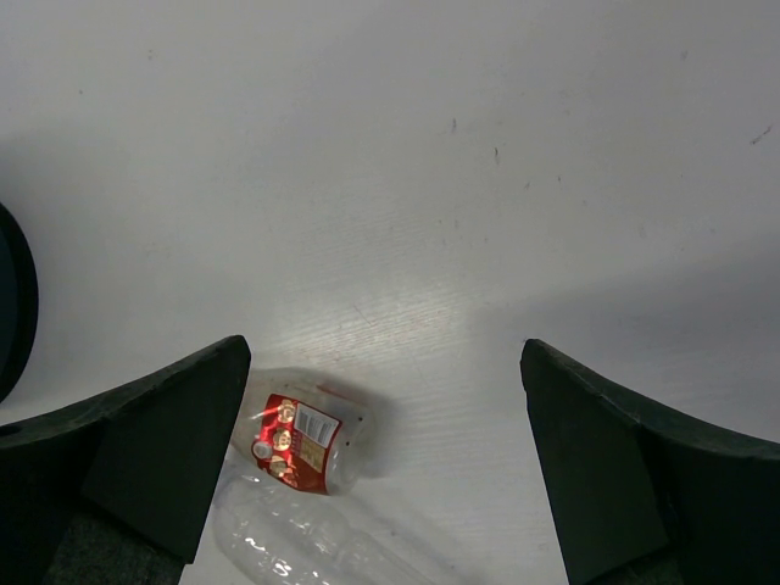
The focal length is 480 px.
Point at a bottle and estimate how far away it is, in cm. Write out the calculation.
Location: (305, 433)
Edges: (289, 486), (320, 375)
Apparent size = sqrt((320 - 289)^2 + (486 - 375)^2) = 115 px
Actual size: about 7.6 cm
Distance = focal length * actual size / apparent size = 480 * 7.6 / 115 = 31.7 cm
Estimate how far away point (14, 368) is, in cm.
43.5
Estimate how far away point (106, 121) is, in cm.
41.0
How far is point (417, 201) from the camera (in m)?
0.323
